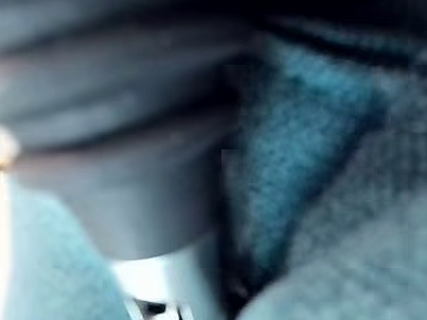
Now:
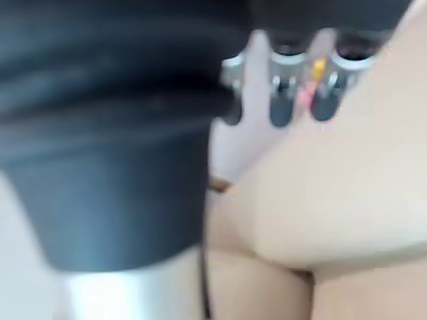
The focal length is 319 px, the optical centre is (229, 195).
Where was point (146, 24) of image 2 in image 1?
on the gripper
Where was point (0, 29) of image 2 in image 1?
on the gripper
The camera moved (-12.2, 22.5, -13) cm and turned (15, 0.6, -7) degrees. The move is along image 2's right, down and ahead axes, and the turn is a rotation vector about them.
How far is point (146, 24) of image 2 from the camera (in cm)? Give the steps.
In image 1: it moves with the camera, so can't triangulate
Estimated depth ≈ 5.0 cm
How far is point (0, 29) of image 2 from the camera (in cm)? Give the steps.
In image 1: it moves with the camera, so can't triangulate
Estimated depth ≈ 4.5 cm
